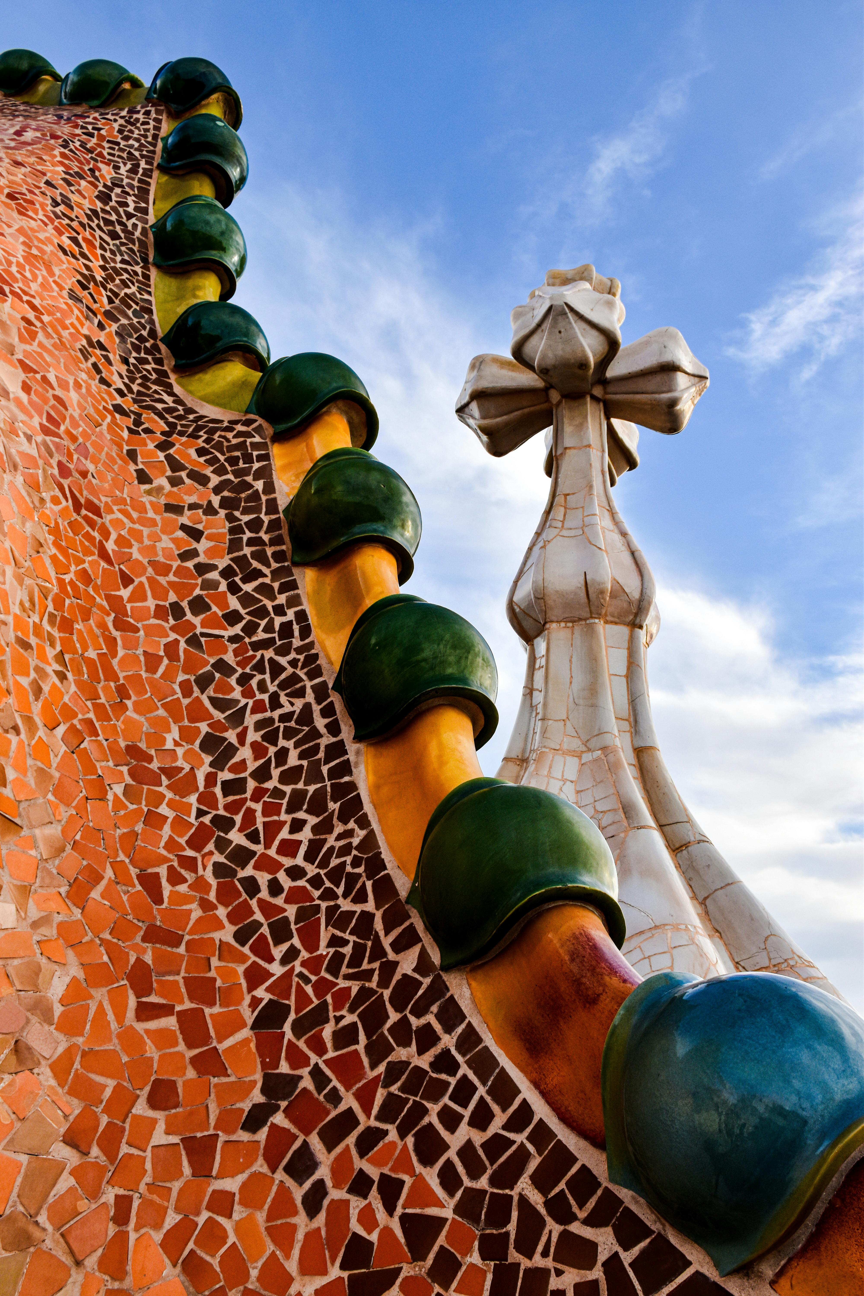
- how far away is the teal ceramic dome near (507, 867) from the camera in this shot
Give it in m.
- 3.09 metres
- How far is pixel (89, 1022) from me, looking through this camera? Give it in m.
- 3.17 metres
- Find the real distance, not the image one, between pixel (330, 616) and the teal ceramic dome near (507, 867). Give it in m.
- 1.11 metres
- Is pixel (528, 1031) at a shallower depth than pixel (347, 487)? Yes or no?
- Yes
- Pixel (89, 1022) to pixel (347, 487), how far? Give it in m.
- 1.65 metres
